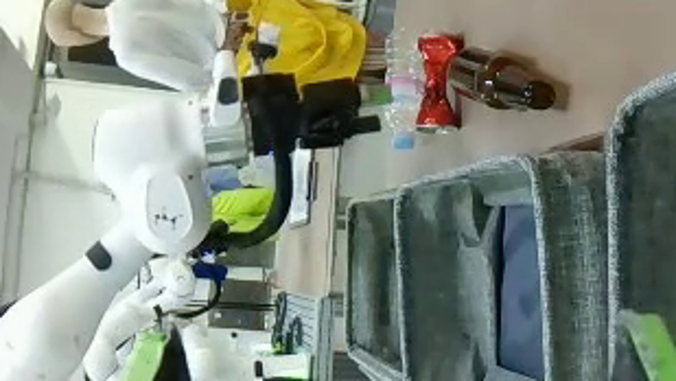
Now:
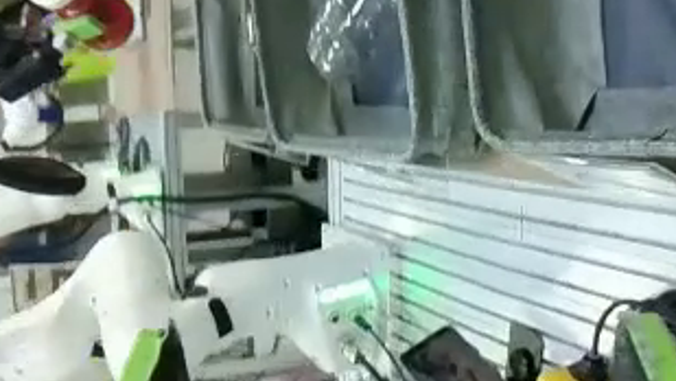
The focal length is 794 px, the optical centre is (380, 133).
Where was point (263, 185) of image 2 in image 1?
hidden
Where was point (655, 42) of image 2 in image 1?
out of view
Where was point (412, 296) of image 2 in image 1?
out of view
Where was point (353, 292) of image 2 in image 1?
out of view
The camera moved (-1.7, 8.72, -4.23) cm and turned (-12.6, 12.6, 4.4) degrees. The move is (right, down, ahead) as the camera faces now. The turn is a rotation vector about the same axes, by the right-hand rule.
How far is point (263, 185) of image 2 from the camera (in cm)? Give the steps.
Same point in image 1: hidden, so can't triangulate
Depth by eye: about 255.8 cm
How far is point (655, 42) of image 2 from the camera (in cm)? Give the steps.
Same point in image 1: out of view, so can't triangulate
Depth by eye: about 46.1 cm
